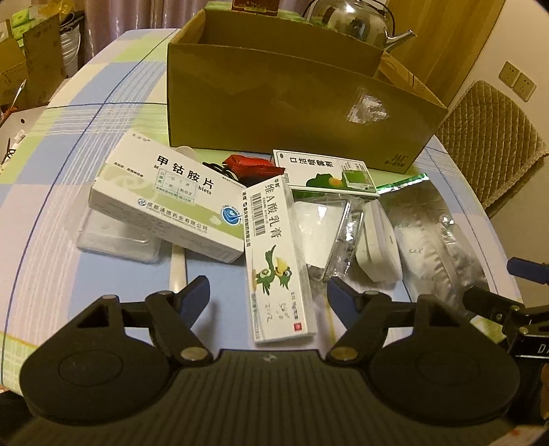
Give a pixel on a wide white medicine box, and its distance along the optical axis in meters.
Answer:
(165,199), 0.169 meters

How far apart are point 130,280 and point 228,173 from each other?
0.423ft

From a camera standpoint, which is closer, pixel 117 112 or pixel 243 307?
pixel 243 307

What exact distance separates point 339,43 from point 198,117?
30.1 cm

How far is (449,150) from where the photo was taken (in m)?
0.812

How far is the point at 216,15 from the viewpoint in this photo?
0.988 ft

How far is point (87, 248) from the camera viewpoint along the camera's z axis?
0.180 metres

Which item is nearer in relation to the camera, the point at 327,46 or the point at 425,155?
the point at 327,46

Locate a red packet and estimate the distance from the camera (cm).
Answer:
[250, 164], 22.8 cm

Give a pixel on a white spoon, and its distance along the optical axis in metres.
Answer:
[179, 270], 0.190 metres

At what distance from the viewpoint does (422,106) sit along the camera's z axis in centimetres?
24.9

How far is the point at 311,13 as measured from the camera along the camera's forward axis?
52.0 cm

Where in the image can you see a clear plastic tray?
[116,237]

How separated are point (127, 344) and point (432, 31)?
106.3 centimetres

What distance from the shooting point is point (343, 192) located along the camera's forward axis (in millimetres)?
252

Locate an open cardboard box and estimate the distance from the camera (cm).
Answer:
(291,113), 25.5 cm

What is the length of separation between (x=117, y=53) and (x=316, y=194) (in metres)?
0.556

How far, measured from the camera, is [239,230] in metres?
0.202

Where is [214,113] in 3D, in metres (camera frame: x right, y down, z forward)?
(-0.058, -0.110, 0.246)

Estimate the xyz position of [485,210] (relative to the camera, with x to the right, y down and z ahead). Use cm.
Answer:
(75.6, -3.2, 66.5)

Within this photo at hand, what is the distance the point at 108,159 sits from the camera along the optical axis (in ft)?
0.496

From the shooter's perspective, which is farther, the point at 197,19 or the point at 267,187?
the point at 197,19

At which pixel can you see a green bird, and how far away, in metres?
(278, 259), 0.176 metres
